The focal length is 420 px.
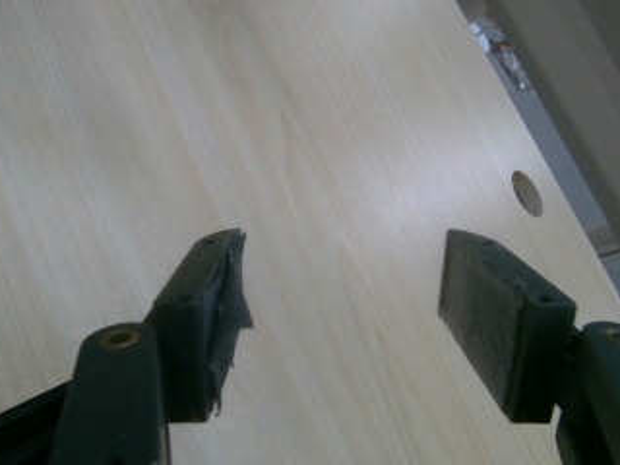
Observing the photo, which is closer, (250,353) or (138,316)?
(138,316)

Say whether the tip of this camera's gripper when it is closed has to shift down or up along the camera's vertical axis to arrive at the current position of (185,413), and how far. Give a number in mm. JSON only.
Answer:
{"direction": "down", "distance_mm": 25}

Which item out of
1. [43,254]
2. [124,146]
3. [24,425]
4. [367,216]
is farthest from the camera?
[367,216]

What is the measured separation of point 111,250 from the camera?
0.170 metres

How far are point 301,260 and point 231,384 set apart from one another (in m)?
0.073

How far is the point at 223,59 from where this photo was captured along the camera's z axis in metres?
0.243

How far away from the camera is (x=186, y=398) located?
7.2 cm

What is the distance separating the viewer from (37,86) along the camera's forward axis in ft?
0.575

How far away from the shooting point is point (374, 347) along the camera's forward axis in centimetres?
23.4

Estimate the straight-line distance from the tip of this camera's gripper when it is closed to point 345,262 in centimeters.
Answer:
13.2

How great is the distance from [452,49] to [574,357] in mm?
431

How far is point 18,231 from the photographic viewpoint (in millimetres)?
153

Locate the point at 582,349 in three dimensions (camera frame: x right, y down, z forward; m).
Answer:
(0.042, 0.018, 0.066)

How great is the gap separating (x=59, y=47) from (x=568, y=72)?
1134 mm

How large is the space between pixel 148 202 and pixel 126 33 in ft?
0.306

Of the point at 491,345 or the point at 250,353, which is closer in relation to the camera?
the point at 491,345

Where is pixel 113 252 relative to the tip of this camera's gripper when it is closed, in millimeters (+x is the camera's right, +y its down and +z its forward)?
(-87, 2, 58)

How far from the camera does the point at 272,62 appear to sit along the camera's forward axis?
0.266 metres

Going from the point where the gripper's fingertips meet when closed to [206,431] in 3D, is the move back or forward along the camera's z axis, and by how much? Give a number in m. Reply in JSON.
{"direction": "forward", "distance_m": 0.055}

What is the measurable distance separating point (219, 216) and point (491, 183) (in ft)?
0.896

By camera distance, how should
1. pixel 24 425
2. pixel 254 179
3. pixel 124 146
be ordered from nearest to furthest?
pixel 24 425
pixel 124 146
pixel 254 179

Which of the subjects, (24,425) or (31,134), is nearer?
(24,425)

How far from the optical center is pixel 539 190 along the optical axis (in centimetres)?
43.6

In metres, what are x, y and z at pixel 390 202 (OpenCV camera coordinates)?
(0.054, -0.020, 0.287)

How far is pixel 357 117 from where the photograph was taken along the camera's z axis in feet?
0.978

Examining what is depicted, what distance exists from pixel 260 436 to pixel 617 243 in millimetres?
1246

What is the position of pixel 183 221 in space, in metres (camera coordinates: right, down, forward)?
(-0.058, -0.005, 0.193)
